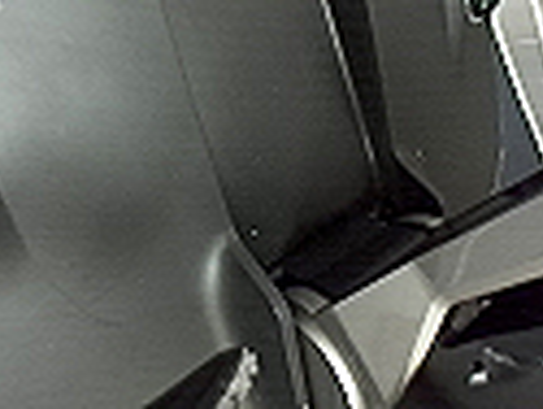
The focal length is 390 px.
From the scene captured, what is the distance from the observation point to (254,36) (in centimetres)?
33.4

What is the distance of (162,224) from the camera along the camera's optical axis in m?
0.262

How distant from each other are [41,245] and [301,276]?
7.16 inches

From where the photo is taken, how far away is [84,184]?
0.773ft

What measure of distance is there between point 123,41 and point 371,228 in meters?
0.251

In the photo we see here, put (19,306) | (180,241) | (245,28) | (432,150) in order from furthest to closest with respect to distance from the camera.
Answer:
(432,150) > (245,28) > (180,241) > (19,306)

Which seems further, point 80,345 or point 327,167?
point 327,167

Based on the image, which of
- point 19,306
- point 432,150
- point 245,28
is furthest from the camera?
point 432,150

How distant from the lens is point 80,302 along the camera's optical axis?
0.239m

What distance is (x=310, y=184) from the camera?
364 mm

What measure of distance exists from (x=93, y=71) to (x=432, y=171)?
1.135 feet

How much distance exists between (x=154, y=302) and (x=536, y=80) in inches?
44.46

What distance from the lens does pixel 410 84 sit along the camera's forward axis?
0.391 metres

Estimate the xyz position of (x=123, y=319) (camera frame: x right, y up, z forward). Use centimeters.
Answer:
(-9.4, -7.4, 25.4)

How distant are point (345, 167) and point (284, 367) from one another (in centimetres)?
19.8

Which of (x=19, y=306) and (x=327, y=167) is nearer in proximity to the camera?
(x=19, y=306)

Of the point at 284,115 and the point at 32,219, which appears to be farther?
the point at 284,115

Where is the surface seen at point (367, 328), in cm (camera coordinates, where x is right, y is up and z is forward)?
(6.3, -8.2, 25.1)

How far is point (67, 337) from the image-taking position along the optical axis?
0.776ft

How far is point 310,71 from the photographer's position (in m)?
0.364

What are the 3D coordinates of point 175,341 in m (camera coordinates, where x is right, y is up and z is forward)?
(-0.067, -0.096, 0.274)

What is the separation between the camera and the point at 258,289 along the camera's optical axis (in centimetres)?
27.3

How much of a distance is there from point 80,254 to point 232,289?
0.332 feet
